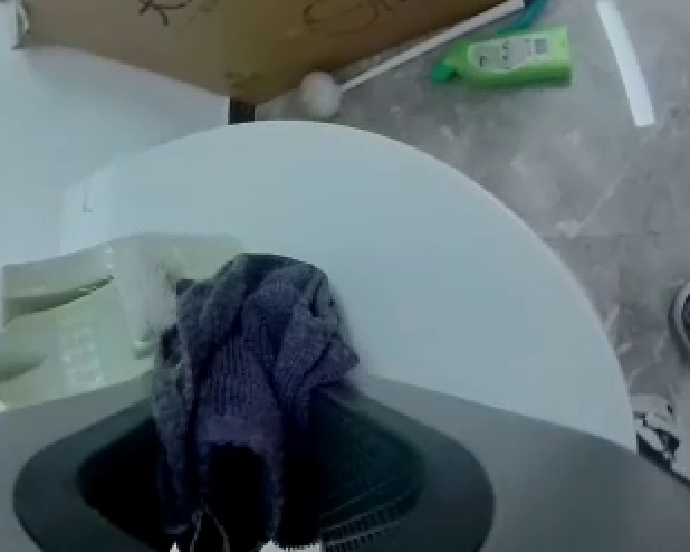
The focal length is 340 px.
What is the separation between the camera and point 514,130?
0.505m

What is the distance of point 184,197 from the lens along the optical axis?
0.667ft

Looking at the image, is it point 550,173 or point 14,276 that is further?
point 550,173

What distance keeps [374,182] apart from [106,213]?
1.106 feet

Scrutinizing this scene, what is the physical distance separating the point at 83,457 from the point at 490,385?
0.106 meters

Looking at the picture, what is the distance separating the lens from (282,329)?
0.101 m

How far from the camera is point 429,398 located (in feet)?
0.302

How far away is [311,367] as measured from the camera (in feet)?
0.324

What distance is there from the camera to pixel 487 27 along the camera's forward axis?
490 millimetres

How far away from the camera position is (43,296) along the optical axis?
117 millimetres

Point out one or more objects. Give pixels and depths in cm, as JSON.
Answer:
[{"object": "bunched dark cloth", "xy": [246, 345], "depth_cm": 9.4}]

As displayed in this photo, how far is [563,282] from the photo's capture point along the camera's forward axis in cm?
9.1

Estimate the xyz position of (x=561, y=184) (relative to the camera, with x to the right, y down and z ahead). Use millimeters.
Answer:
(329, -120, 475)

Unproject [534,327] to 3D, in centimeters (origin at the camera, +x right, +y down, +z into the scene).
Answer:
(5.4, 1.6, 9.7)

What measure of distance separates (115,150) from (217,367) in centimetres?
74.2

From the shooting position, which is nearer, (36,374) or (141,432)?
(141,432)

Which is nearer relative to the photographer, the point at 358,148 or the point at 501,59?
the point at 358,148

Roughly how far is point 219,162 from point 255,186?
1.51 inches
